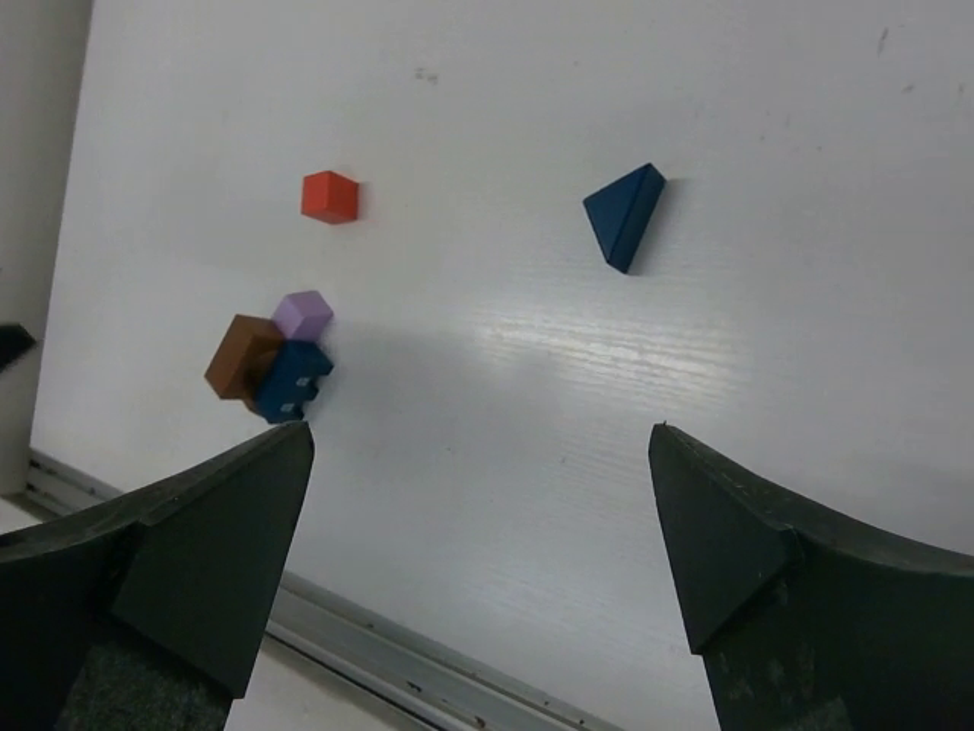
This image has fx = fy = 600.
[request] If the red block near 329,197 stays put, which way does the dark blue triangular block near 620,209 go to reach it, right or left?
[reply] left
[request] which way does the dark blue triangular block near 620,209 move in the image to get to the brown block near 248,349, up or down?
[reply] down
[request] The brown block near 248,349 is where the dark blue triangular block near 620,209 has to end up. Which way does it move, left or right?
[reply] left
